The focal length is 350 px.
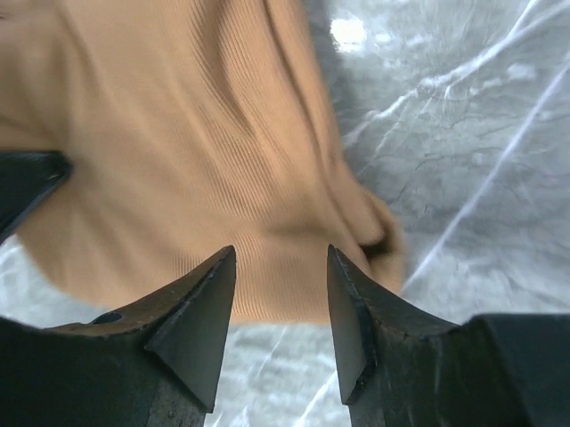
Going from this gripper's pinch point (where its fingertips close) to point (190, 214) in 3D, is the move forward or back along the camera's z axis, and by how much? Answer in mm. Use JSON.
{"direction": "forward", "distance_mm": 39}

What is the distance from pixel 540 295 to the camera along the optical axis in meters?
0.155

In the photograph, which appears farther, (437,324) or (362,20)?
(362,20)

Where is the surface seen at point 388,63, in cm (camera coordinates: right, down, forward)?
(3.9, -6.0, 14.0)

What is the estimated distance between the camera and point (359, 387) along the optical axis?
77mm

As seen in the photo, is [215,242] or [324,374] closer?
[215,242]

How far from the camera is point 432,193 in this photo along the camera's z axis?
0.505ft

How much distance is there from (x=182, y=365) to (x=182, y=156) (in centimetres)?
11.9

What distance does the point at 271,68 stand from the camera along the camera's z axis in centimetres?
14.2

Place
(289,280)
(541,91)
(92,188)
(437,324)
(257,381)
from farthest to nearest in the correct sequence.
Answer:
(257,381) > (92,188) > (289,280) > (541,91) > (437,324)

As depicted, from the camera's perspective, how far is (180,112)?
167 millimetres

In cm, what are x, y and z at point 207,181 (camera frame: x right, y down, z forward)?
(-4.2, -1.5, 17.4)

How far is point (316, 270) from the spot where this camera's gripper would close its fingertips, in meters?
0.035

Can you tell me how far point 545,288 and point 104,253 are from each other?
239 mm

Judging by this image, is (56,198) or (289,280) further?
(56,198)

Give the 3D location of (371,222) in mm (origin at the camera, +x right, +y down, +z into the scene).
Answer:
(37, 5, 160)

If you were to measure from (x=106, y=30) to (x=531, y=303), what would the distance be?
0.236 meters

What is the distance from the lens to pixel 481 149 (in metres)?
0.140

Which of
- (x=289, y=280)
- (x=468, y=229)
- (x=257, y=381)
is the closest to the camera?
(x=468, y=229)

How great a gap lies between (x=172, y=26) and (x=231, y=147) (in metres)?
0.055

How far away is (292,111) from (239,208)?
0.055 meters

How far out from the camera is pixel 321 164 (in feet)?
0.505

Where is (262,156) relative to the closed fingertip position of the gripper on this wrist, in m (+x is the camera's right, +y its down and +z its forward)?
(-0.008, -0.044, 0.010)

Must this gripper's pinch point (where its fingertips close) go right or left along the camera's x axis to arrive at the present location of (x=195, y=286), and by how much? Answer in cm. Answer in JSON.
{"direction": "left", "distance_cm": 2.2}

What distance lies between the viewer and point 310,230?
17.1 cm

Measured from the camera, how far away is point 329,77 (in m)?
0.150

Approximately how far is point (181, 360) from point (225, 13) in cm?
12.8
